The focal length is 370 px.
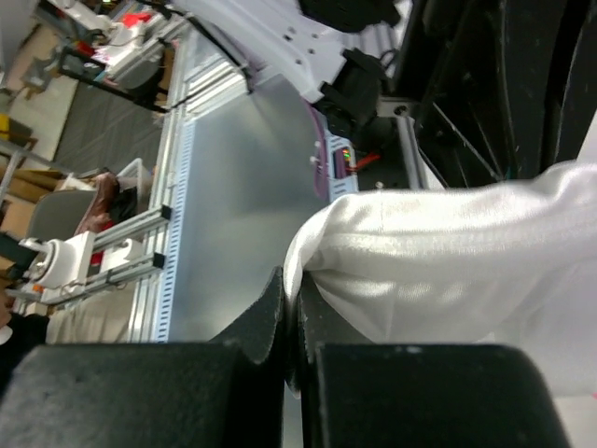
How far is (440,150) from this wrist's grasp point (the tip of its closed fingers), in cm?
8.9

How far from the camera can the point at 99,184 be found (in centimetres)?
119.1

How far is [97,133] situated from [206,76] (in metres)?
3.341

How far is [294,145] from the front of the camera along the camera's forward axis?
0.640 metres

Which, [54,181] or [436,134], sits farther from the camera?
[54,181]

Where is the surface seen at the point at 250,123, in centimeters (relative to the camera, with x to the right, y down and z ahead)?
(-9.4, -20.4, 73.6)

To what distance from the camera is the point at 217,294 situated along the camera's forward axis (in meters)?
0.611

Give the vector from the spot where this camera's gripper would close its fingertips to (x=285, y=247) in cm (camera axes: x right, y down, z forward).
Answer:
(-1.5, 1.5, 41.6)

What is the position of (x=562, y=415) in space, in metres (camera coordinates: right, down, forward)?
(0.233, 0.167, 0.317)

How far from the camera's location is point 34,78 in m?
4.320

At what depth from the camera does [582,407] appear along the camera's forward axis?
12.32 inches

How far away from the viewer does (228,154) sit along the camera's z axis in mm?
742

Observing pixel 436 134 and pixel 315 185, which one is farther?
pixel 315 185

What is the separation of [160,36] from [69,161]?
3415 mm

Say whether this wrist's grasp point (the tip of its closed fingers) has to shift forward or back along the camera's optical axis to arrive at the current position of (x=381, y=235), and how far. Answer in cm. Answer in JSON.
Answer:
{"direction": "back", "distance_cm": 2.5}

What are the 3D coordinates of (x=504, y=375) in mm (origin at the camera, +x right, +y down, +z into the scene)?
(19, 14, 33)

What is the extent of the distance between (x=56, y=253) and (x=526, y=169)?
94.1 cm

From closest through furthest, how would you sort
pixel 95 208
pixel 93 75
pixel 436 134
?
pixel 436 134
pixel 95 208
pixel 93 75

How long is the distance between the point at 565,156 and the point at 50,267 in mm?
945

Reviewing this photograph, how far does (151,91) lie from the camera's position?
171.2 cm

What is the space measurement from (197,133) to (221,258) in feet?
1.156

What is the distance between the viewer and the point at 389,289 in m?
0.130

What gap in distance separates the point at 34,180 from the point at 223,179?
3696 mm

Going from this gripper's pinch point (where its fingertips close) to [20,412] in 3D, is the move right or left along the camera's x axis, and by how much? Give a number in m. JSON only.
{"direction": "left", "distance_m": 0.022}

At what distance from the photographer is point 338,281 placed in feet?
0.436

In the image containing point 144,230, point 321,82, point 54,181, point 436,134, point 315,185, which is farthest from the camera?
point 54,181
